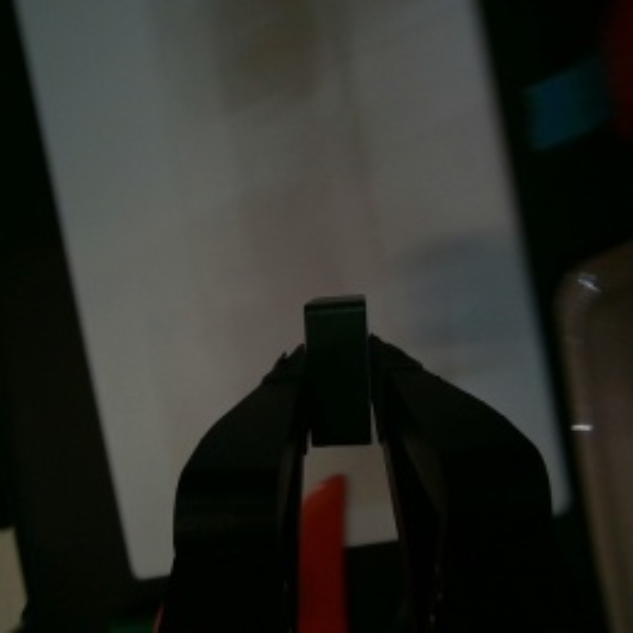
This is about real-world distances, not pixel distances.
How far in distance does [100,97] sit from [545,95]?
0.256 metres

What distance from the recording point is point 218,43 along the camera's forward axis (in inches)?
8.68

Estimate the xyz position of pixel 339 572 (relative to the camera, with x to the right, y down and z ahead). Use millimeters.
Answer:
(12, 110, 221)

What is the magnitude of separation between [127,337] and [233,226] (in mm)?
94

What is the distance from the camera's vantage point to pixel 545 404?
0.620 ft

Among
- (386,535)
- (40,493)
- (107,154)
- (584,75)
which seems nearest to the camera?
(584,75)

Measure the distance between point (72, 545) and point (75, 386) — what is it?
0.089 meters

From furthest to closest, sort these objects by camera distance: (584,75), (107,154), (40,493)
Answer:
(40,493), (107,154), (584,75)

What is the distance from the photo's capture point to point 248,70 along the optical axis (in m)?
0.216

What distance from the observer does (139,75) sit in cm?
23.6

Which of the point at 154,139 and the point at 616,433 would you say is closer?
the point at 616,433

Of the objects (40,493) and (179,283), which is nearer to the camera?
(179,283)

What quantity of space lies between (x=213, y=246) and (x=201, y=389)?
6.7 centimetres

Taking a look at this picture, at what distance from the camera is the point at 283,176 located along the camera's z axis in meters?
0.216

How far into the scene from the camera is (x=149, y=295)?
245 mm

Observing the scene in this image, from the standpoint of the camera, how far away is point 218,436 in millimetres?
86

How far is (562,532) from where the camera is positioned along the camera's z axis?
0.191m

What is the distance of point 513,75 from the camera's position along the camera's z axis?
18.2cm

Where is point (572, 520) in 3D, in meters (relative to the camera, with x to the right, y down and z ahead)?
(0.125, 0.075, 0.189)

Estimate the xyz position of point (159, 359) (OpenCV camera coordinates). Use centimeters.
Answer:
(-10.2, 2.0, 24.6)

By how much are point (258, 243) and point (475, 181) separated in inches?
4.66

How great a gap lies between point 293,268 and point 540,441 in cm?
14.4
